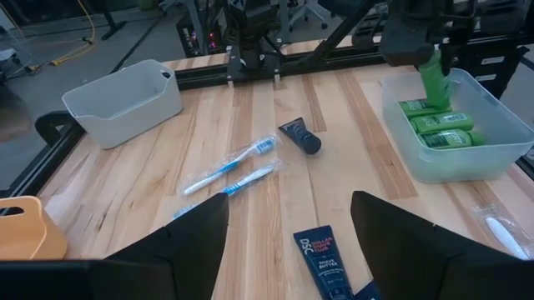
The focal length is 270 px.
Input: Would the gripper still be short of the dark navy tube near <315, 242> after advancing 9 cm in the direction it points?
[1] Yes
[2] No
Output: [1]
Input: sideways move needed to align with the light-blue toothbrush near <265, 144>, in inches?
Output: Left 0.6 in
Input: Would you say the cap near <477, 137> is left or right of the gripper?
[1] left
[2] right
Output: [2]
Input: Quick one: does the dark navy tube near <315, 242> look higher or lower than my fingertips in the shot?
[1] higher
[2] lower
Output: [2]
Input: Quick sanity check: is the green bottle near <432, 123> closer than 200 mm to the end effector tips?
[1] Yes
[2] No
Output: [2]
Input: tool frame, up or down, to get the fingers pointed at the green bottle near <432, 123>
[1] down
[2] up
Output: [1]
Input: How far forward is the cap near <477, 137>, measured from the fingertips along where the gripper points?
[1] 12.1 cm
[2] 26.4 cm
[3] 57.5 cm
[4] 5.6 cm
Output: [2]
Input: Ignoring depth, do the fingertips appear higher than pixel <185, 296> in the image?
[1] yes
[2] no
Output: [1]
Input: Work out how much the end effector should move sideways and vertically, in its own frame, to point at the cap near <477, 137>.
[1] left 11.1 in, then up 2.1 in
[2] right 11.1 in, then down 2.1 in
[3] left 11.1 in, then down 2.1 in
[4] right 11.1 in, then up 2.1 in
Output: [2]
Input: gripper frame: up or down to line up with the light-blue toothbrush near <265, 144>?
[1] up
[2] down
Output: [2]
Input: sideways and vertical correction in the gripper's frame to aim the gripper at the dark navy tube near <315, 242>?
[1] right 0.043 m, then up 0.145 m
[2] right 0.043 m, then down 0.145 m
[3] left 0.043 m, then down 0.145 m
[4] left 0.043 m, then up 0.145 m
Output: [2]
